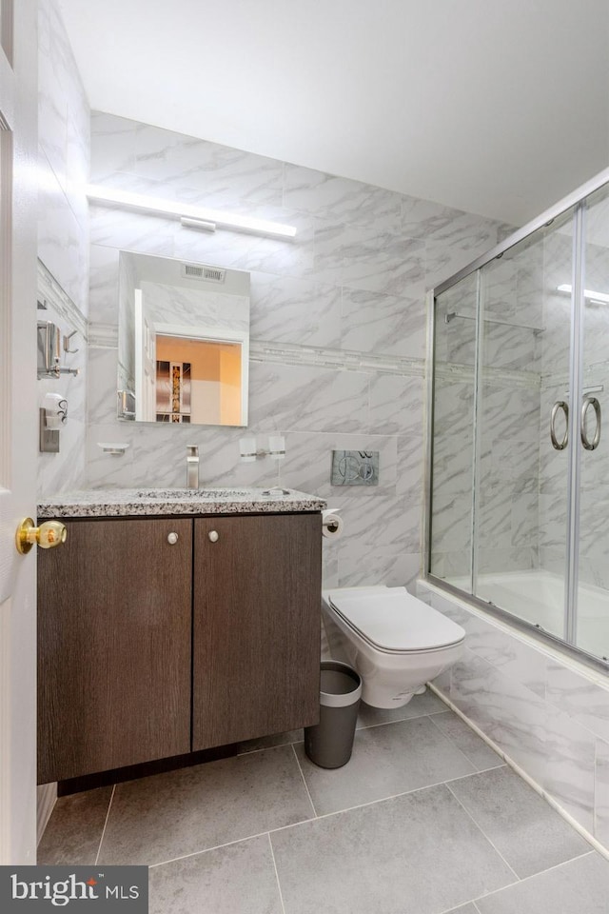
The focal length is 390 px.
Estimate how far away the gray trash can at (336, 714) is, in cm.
137.1
